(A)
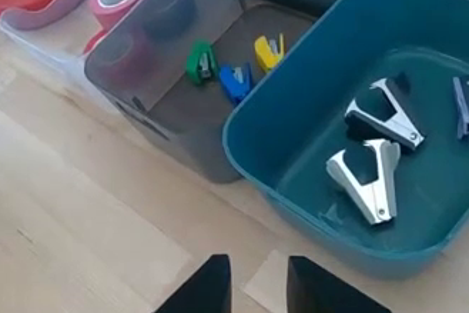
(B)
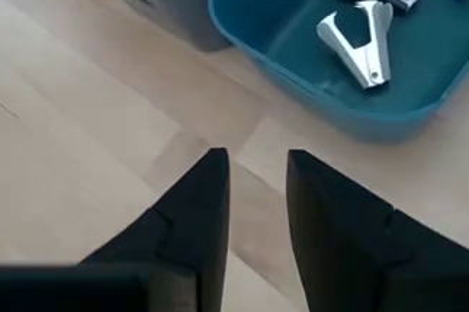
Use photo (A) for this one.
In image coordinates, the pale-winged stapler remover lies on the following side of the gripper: right.
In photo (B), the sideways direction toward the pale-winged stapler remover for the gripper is right.
